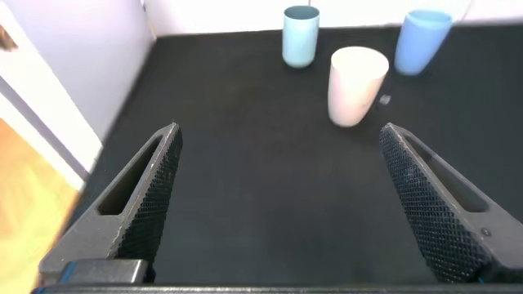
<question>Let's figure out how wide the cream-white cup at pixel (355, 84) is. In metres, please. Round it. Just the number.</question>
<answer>0.07</answer>
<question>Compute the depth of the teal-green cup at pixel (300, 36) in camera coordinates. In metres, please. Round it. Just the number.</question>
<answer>0.49</answer>
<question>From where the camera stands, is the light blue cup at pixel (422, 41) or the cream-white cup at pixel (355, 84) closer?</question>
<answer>cream-white cup</answer>
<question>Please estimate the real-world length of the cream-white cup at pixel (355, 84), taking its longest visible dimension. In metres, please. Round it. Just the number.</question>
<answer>0.12</answer>
